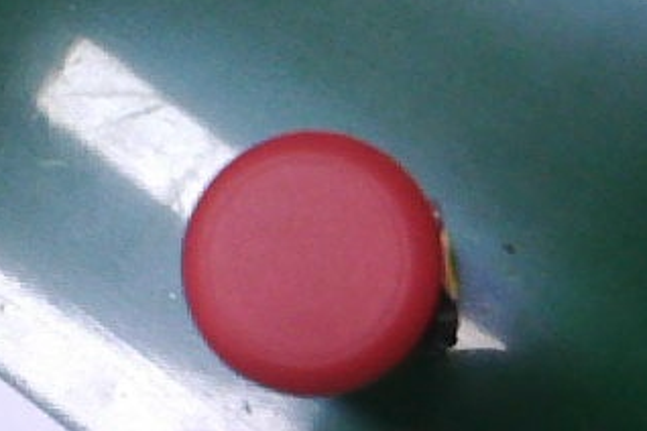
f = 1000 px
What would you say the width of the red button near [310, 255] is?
A grasp on the red button near [310, 255] requires a jaw opening of about 0.031 m.
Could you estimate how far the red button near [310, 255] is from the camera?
From the viewpoint of this photo, the red button near [310, 255] is 0.117 m away.
